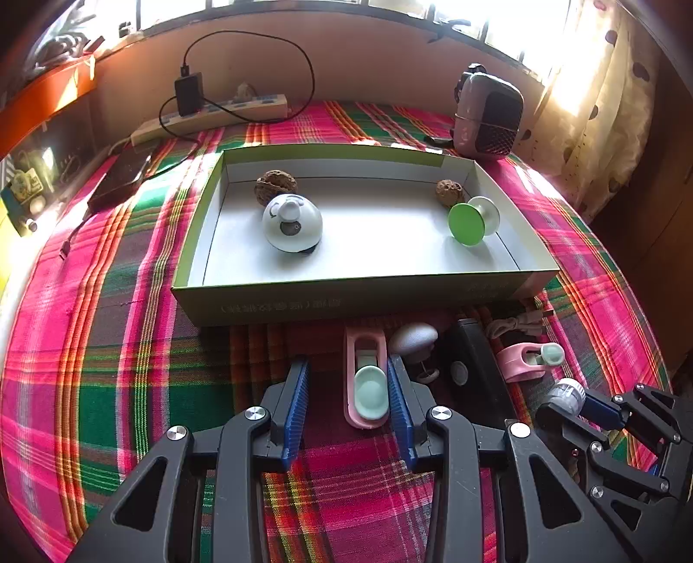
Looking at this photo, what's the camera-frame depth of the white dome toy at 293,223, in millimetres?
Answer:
159 mm
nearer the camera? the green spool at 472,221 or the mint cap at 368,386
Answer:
the mint cap
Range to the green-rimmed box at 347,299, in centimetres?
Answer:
12.7 cm
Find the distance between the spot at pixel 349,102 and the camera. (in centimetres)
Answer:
42.0 cm
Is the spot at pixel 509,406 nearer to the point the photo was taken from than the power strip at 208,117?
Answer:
yes
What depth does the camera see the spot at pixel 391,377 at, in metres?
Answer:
0.101 m
